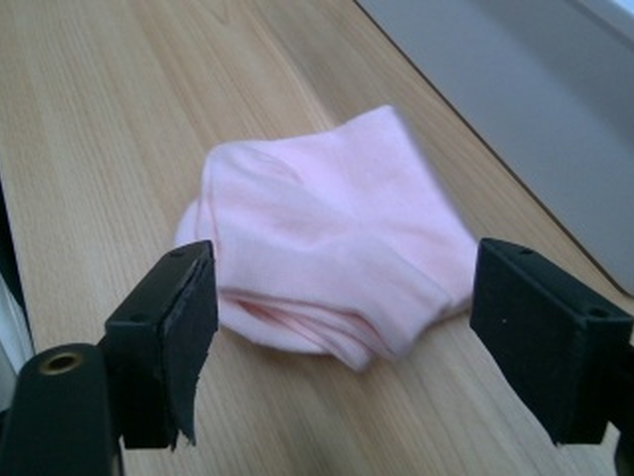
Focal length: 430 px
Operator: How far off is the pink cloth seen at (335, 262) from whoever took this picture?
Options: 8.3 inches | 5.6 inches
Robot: 5.6 inches
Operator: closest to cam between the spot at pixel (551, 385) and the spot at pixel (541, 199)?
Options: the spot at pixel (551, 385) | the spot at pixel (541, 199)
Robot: the spot at pixel (551, 385)
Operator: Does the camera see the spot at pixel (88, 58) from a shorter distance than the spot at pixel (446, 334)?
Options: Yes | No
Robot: No
